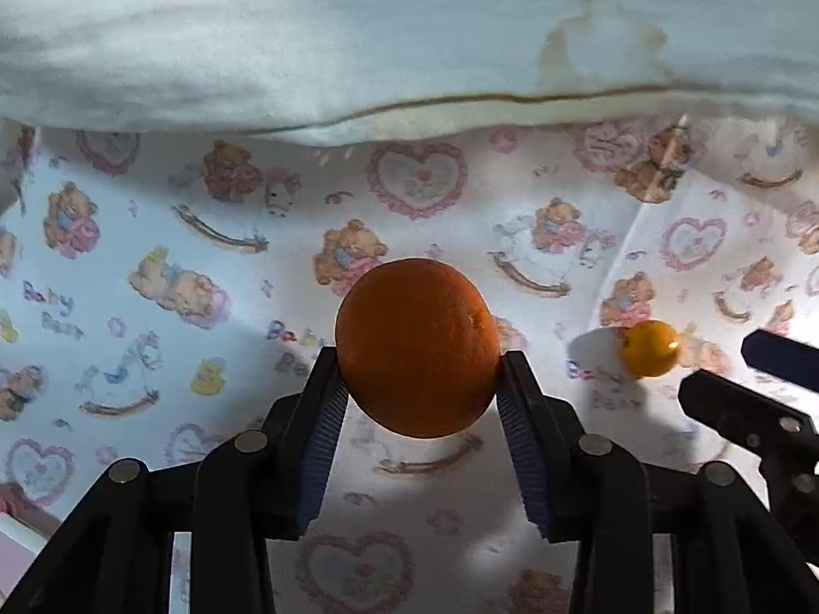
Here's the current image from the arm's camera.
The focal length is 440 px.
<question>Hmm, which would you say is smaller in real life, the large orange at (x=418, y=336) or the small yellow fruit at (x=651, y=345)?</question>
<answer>the small yellow fruit</answer>
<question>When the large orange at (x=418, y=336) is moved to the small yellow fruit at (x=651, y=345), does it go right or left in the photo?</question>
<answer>right</answer>
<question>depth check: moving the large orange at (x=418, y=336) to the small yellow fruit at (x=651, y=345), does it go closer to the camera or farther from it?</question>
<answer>farther</answer>
